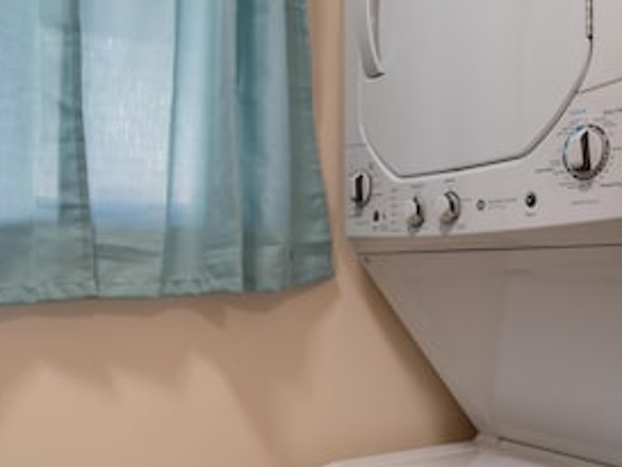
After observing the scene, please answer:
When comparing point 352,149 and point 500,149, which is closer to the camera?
point 500,149

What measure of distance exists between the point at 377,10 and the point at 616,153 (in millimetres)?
716

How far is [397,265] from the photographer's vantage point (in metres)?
1.55

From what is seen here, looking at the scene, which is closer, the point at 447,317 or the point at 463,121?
the point at 463,121

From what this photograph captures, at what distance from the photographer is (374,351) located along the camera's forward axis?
5.62 ft

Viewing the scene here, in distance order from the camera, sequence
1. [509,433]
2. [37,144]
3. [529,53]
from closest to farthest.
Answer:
[529,53], [37,144], [509,433]

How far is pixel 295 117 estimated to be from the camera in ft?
5.21

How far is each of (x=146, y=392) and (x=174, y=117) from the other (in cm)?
54

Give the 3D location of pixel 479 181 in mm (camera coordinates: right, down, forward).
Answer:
(282, -87, 1197)

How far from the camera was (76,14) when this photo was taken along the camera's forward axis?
138cm

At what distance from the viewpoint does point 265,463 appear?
160 cm

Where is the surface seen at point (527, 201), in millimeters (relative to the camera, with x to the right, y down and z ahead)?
(332, -49, 1092)

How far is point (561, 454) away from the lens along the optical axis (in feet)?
4.79

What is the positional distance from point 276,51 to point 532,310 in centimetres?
72

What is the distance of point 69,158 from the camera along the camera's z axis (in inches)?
54.5

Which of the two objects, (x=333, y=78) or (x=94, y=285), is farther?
(x=333, y=78)

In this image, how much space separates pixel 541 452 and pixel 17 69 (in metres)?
1.25

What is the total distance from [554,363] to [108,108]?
0.95m

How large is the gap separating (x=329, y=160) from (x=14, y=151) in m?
0.63

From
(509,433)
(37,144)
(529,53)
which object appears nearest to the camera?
(529,53)

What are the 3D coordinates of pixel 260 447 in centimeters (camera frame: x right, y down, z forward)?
(-10, 46, 159)

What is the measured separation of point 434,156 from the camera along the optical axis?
132cm

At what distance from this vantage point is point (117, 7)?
143cm
